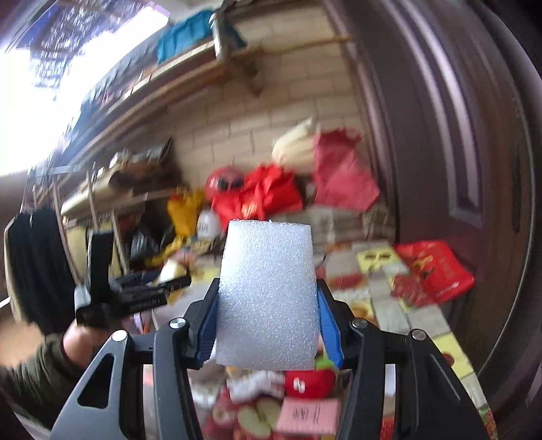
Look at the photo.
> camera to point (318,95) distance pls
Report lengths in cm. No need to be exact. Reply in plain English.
The z-distance from the camera to point (318,95) is 98cm.
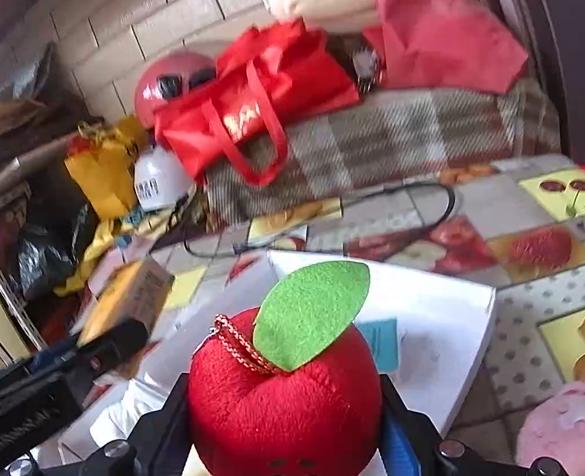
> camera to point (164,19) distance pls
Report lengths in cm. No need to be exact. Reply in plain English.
The z-distance from the camera to point (164,19) is 83cm.
